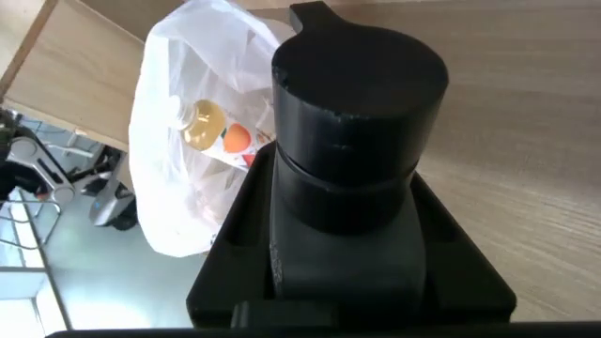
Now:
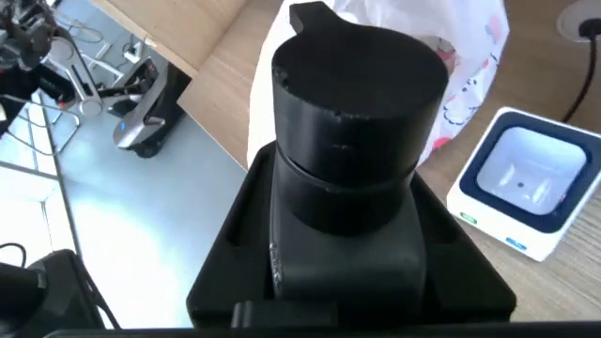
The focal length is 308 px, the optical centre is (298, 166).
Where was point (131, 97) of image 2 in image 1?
[101, 175]
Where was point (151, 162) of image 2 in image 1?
[130, 234]
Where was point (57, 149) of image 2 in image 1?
[42, 241]
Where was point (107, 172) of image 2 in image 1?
[92, 252]
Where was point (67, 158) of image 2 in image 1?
[52, 247]
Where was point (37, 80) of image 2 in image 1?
[12, 178]
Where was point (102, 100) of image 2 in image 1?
[73, 185]
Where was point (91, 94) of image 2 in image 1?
[61, 181]
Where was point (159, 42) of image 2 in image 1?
[89, 130]
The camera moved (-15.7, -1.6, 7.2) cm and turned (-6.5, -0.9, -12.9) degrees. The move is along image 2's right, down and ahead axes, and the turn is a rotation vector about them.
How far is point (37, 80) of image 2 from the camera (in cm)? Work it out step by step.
Match in image 1: (12, 178)
Lens distortion: small
Without the rotation = (12, 178) rotated by (6.5, 0.9, 12.9) degrees = (25, 80)
Parallax in x = 25 - 37 = -12 px
Pixels from centre = 25 - 298 = -273 px
Depth = (focal length * move right - pixels from centre * move ahead) / parallax = (308 * (-15.7) - (-273) * 7.2) / (-12) = (-4835.6 - (-1965.6)) / (-12) = -2870 / (-12) = 239.2 cm
